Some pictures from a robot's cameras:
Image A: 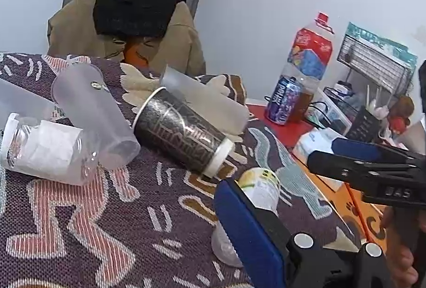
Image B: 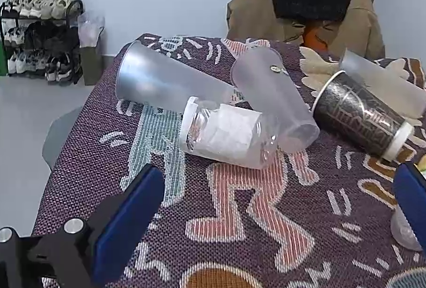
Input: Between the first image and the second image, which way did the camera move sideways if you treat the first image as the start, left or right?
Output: left
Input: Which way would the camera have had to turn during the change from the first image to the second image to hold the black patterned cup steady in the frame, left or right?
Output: right
